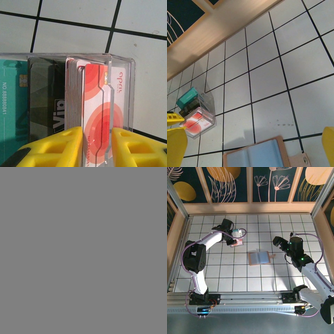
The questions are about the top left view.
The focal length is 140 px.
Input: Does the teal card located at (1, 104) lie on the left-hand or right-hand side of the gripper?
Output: left
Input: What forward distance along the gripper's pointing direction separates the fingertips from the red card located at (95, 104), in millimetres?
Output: 22 mm
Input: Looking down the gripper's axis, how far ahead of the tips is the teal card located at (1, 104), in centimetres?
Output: 2.4 cm
